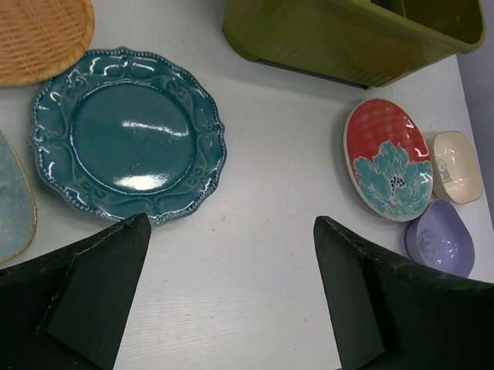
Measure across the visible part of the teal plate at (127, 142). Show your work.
Physical size ≈ 19.8 cm
Edges: (32, 127), (224, 143)
Size in pixels = sqrt((224 - 32)^2 + (143 - 127)^2) = 193 px
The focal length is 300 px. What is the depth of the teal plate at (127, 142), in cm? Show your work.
Depth = focal length * physical size / size in pixels = 300 * 19.8 / 193 = 30.8 cm
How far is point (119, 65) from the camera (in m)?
0.336
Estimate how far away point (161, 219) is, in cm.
32.1
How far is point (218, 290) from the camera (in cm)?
35.7
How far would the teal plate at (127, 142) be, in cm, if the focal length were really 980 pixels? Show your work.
Depth = focal length * physical size / size in pixels = 980 * 19.8 / 193 = 100.5 cm
